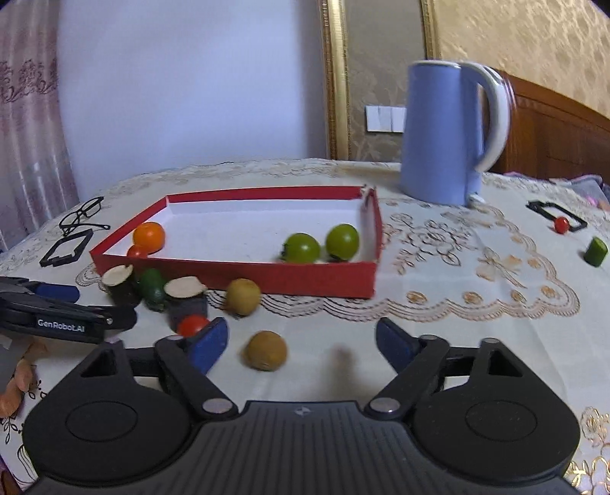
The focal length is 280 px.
closest to lens, the spot at column 263, row 326 or the spot at column 465, row 184: The spot at column 263, row 326.
the spot at column 246, row 66 distance from the spot at column 465, row 184: 85.7 cm.
distant one of the spot at column 195, row 25, the spot at column 247, row 237: The spot at column 195, row 25.
estimated depth of the spot at column 134, row 286: 22.9 cm.
